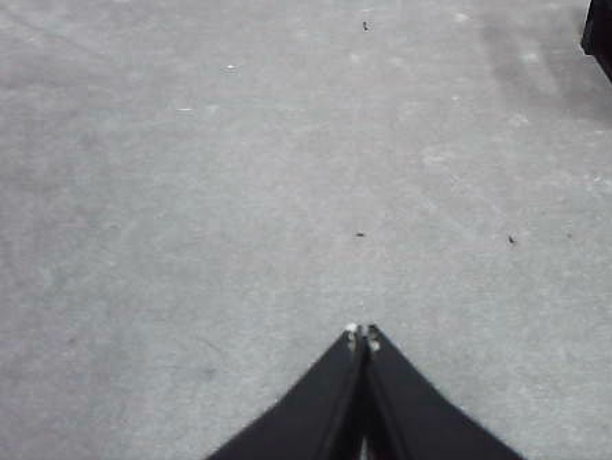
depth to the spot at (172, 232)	12.5 in.
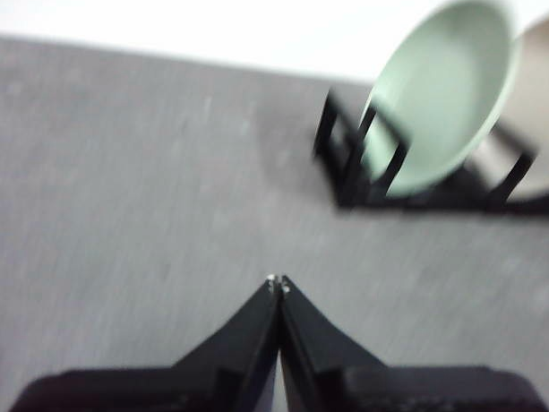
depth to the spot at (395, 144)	16.8 in.
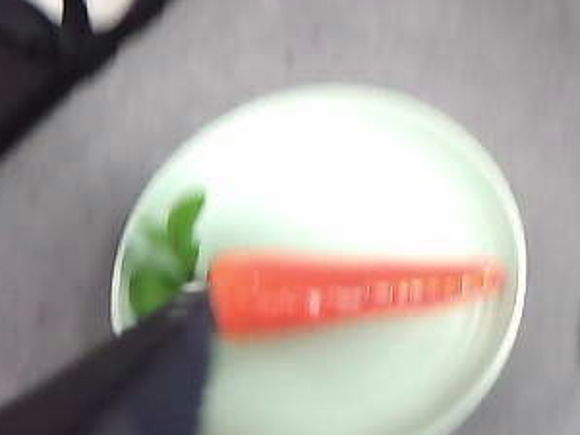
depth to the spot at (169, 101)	20.2 in.
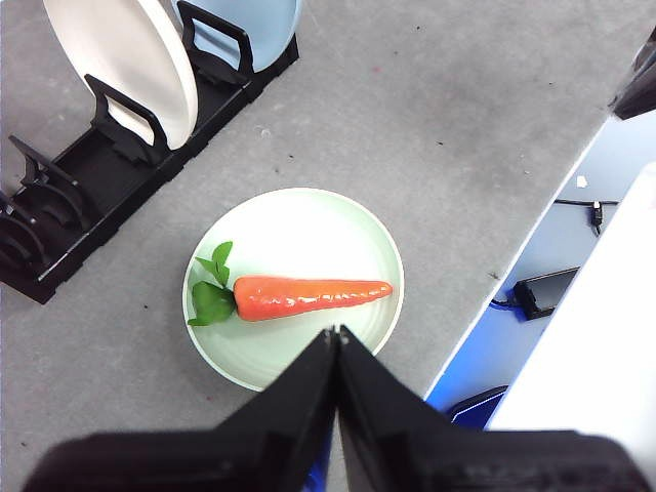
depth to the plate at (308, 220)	18.4 in.
